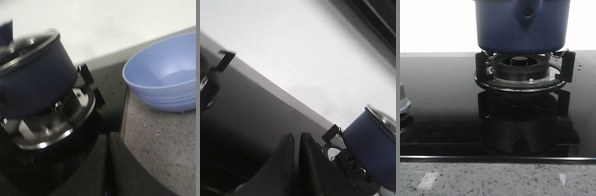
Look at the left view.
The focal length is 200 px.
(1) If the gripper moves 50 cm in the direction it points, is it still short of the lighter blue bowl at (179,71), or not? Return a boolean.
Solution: False
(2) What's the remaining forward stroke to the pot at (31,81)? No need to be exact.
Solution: 18 cm.
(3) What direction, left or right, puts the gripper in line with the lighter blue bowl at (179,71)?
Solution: Right.
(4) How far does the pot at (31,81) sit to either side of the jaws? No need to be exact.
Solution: 11 cm to the left.
